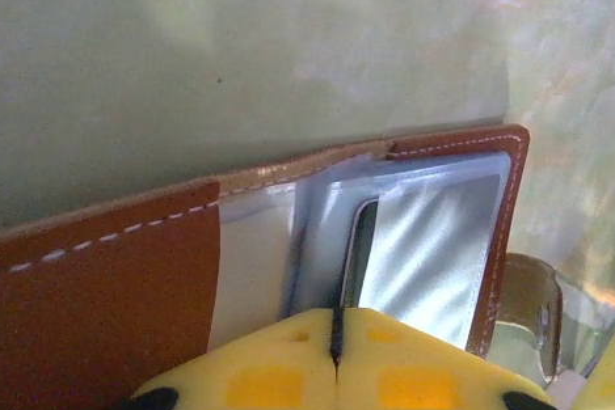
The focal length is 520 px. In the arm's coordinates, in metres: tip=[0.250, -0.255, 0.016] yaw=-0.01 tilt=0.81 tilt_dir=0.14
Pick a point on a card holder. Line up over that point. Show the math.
Card holder: pixel (43, 288)
Where the gripper would land: (337, 304)
Error right in the picture ~ -0.045 m
Error up in the picture ~ 0.030 m
Picture right, in the arm's axes = (cos(yaw), sin(yaw)) = (cos(-0.01), sin(-0.01)) = (1.000, -0.010)
Picture up, in the arm's axes = (-sin(yaw), cos(yaw)) = (0.010, 1.000)
Move = error right * picture right + error up * picture up = -0.045 * (1.000, -0.010) + 0.030 * (0.010, 1.000) = (-0.045, 0.030) m
New position = tip + move = (0.250, -0.255) + (-0.045, 0.030) = (0.205, -0.225) m
Distance to move = sqrt((-0.045)**2 + 0.030**2) = 0.054 m
Lined up already (within 0.02 m)? 0.054 >= 0.02, so no
